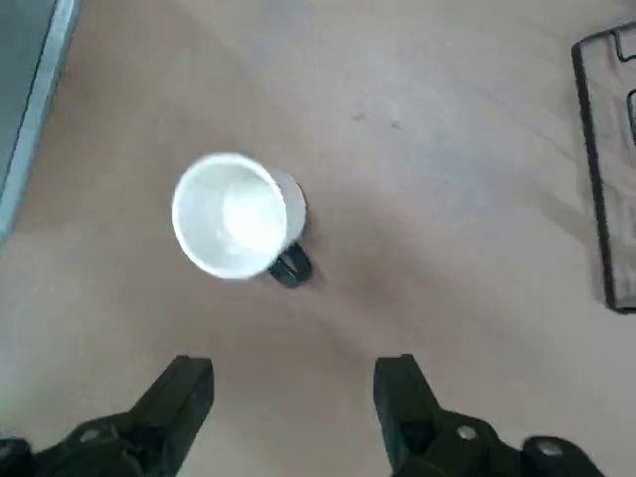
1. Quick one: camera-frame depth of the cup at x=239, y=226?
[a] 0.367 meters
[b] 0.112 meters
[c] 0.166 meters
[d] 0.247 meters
a
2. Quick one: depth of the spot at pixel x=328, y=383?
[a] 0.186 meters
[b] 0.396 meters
b
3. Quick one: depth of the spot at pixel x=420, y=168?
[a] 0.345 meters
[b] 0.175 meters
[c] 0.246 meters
a
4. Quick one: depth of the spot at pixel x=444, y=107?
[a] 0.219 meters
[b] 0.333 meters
b
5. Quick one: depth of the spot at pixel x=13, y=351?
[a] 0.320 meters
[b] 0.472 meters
b
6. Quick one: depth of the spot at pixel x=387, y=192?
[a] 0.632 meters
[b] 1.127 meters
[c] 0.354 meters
c
